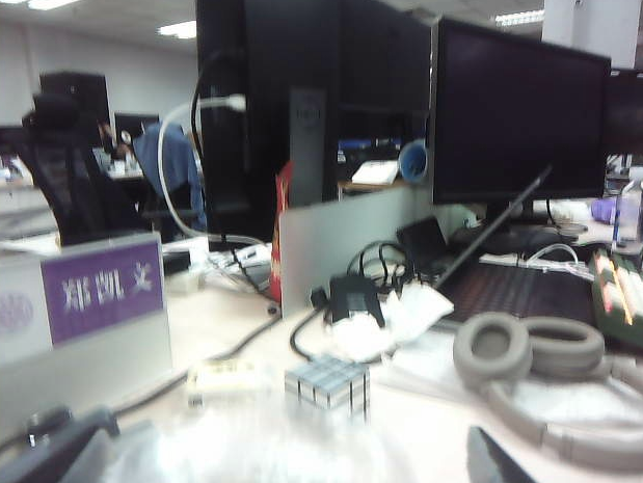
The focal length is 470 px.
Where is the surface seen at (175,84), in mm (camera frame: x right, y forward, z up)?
(-1883, 6141, 2019)

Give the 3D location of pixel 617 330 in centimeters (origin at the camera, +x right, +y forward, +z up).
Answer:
(35.4, 55.9, -10.7)

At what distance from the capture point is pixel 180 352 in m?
0.611

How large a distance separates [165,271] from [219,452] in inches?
18.80

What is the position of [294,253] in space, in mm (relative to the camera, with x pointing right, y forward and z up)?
(-41, 721, -19)

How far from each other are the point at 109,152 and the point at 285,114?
4.094 metres

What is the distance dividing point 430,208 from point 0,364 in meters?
0.911

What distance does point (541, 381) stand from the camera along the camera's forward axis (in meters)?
0.517

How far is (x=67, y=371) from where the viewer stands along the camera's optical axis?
44.4 centimetres

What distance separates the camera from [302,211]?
0.718 metres

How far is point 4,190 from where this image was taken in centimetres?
319.3

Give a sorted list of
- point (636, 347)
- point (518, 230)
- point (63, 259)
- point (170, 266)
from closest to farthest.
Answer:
point (63, 259), point (636, 347), point (170, 266), point (518, 230)

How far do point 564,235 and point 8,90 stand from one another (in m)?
6.103

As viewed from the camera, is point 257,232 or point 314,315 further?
point 257,232

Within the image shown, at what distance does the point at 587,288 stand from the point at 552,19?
2.789 metres

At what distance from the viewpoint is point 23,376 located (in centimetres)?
41.2

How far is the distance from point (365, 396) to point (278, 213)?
382mm

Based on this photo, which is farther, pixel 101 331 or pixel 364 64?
pixel 364 64

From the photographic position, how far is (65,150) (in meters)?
1.926

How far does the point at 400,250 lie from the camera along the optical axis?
0.885m

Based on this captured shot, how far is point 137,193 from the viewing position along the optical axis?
380.1cm

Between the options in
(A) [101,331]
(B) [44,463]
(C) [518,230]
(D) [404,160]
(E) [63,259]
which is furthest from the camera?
(C) [518,230]

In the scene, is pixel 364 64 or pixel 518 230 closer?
pixel 364 64
